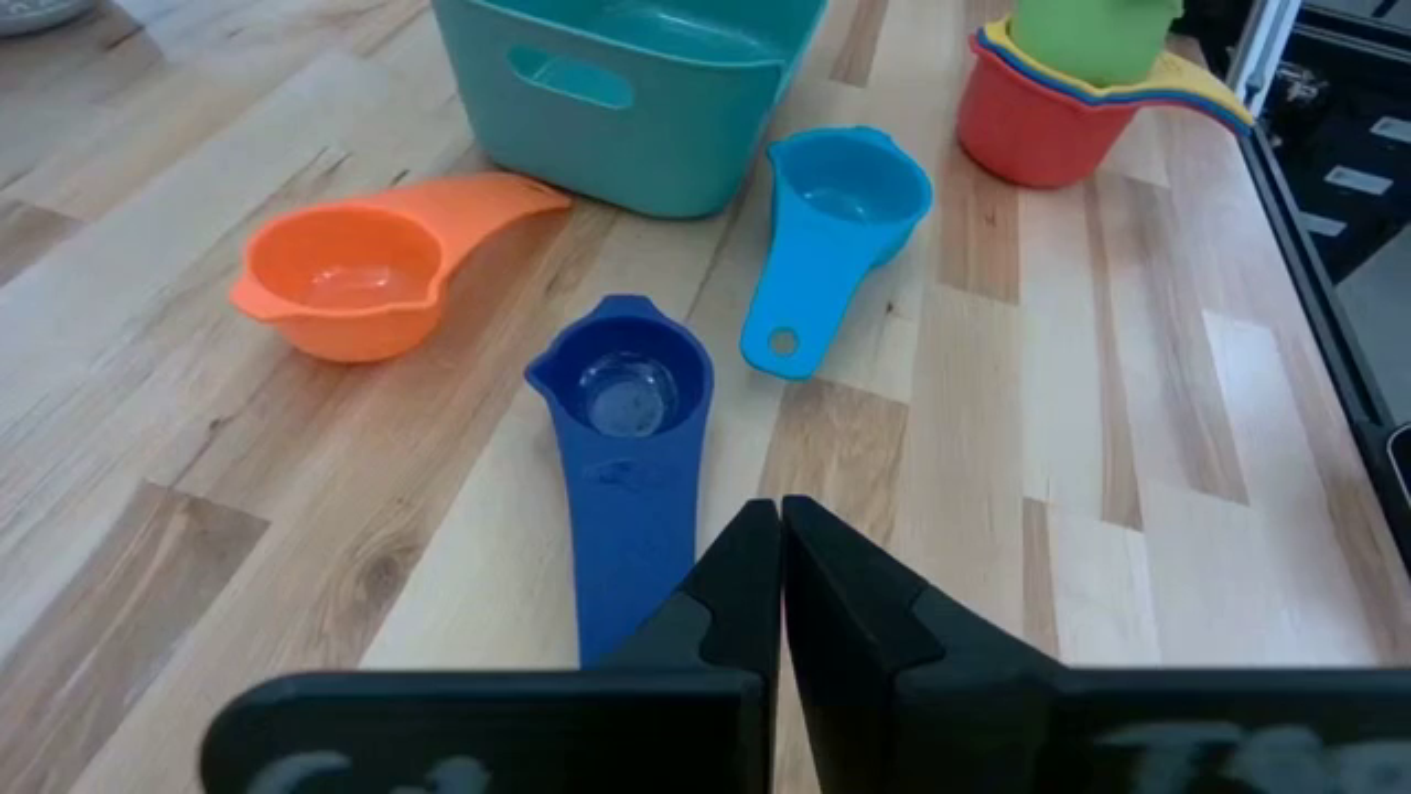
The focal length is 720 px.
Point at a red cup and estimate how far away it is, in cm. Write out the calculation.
Location: (1041, 135)
Edges: (964, 97), (1104, 158)
Size in pixels = sqrt((1104 - 964)**2 + (158 - 97)**2) = 153 px
Physical size ~ 7.6 cm
Depth = focal length * physical size / size in pixels = 720 * 7.6 / 153 = 35.8 cm
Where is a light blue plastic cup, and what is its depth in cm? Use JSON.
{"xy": [849, 184], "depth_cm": 32.1}
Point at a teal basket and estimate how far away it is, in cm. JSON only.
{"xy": [620, 89], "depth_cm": 26.4}
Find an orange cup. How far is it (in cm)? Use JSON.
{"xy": [356, 261], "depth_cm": 24.9}
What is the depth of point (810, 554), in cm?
8.4
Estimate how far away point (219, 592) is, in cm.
19.0
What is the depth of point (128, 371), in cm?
22.8
